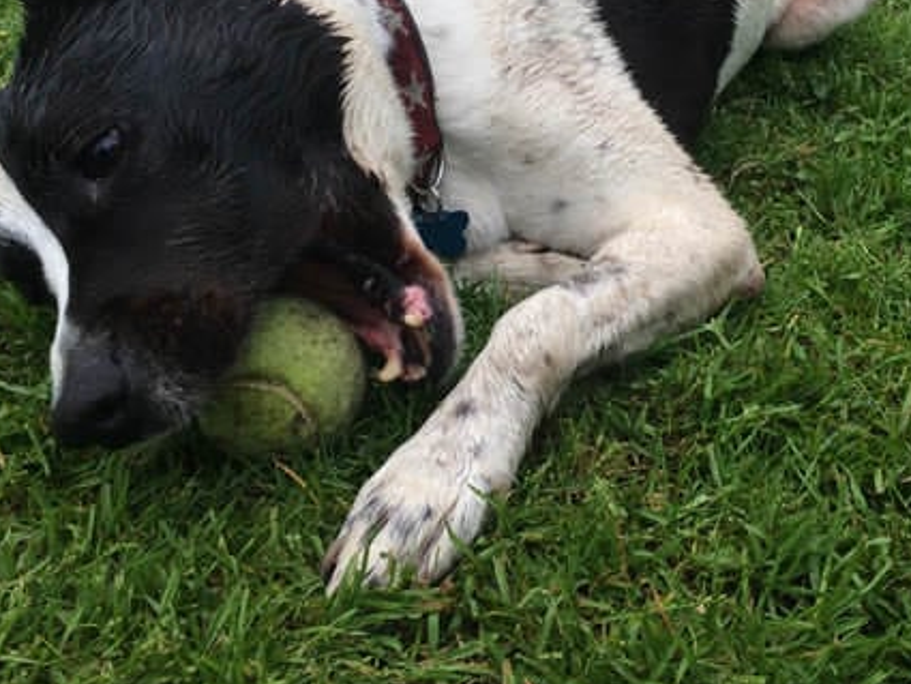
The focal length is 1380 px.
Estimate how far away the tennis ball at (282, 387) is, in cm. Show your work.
Opposite edges: (320, 307), (234, 454)
Physical span ≈ 6.3 cm
Span in the image = √((320 - 234)² + (454 - 307)²) = 170 px
Depth = focal length · physical span / span in the image = 1380 · 6.3 / 170 = 51.1 cm
